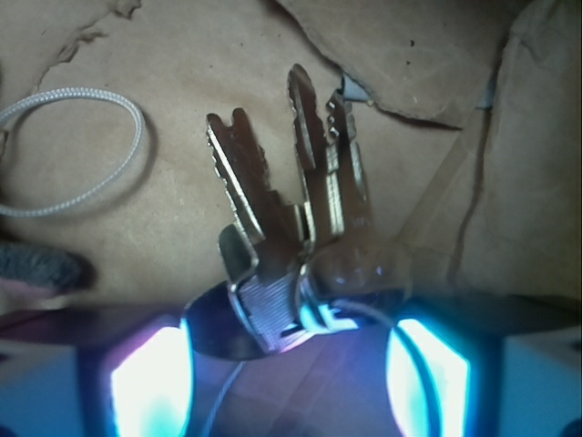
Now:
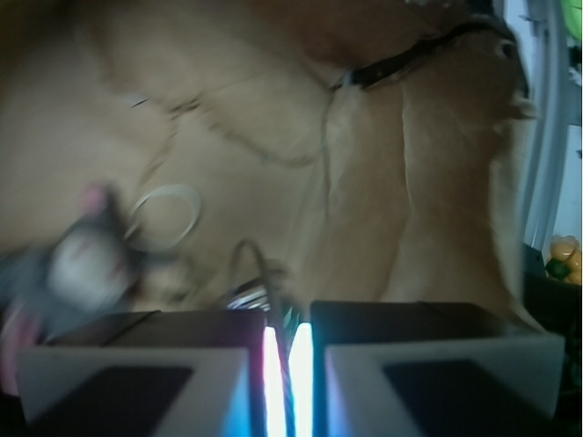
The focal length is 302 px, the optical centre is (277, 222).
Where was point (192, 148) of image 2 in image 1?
[179, 18]
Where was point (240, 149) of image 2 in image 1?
[289, 49]
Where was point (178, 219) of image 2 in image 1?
[91, 171]
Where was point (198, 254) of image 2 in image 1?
[112, 270]
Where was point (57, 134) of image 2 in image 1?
out of view
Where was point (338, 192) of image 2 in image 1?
[505, 214]
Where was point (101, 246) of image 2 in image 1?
out of view
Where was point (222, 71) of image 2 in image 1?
out of view
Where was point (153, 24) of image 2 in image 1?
out of view
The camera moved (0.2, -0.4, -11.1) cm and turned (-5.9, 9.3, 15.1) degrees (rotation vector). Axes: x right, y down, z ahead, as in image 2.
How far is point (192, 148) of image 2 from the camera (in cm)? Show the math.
In image 1: (179, 18)
Lens distortion: too large to triangulate
Estimated depth ≈ 16.8 cm
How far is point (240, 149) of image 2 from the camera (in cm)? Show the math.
In image 1: (289, 49)
Lens distortion: small
With the camera's turn undone = (289, 49) rotated by (5.9, -9.3, -15.1) degrees = (185, 11)
Disparity in y = 11 − 149 = -138 px
Pixels from centre = 11 − 222 = -211 px
Depth = (focal length × move down − pixels from centre × move ahead) / disparity = (302 × (-0.4) − (-211) × (-11.1)) / (-138) = (-120.8 − 2342.1) / (-138) = -2462.9 / (-138) = 17.8 cm
